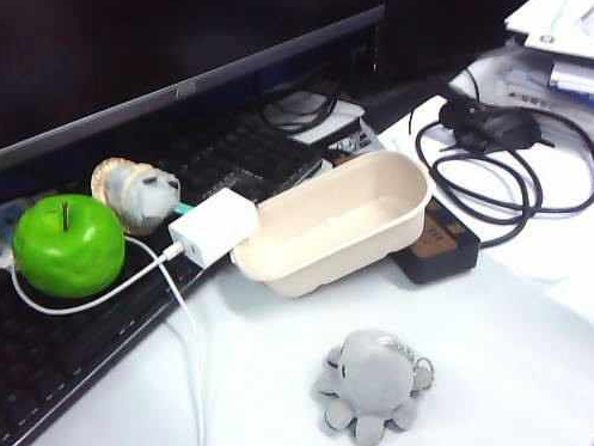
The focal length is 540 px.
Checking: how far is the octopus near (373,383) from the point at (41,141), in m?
Estimated: 0.325 metres.
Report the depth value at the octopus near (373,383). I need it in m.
That's 0.378 metres.
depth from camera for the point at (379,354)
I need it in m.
The point at (379,354) sits about 0.378 metres away.
